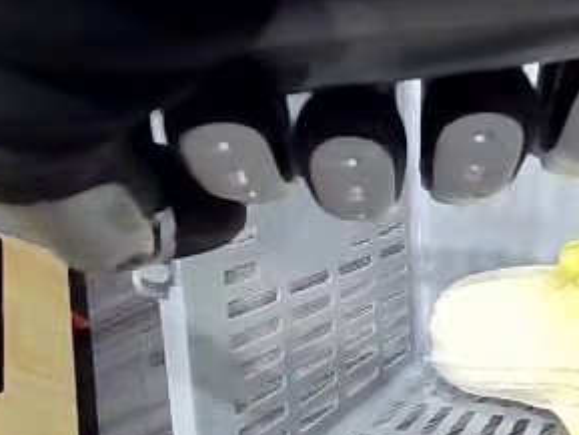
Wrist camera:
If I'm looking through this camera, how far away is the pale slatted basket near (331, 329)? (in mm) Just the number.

313

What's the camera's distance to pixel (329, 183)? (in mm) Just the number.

90

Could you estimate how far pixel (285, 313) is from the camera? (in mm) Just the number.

288

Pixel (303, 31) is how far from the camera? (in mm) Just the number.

69

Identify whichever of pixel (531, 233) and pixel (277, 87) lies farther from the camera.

pixel (531, 233)

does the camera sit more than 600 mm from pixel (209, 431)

Nope.

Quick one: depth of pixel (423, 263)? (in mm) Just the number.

376

